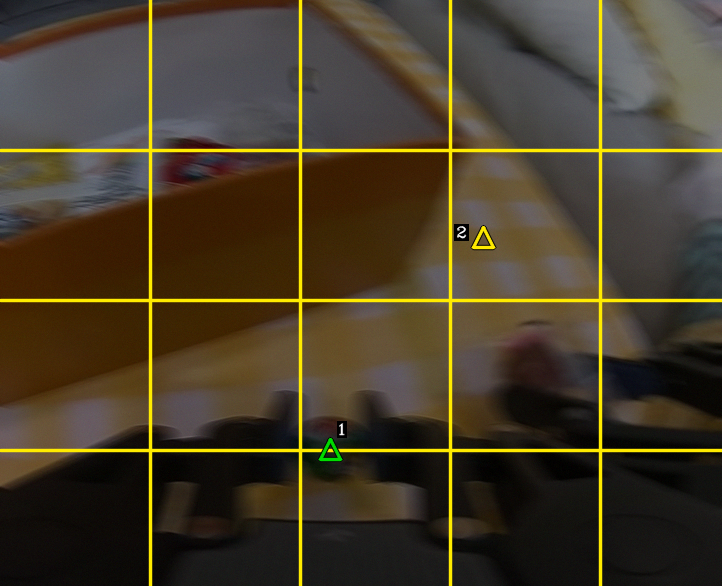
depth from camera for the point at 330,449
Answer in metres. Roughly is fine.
0.13m.

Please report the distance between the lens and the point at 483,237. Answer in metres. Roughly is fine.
0.32m.

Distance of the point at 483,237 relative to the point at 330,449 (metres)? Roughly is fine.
0.24m.

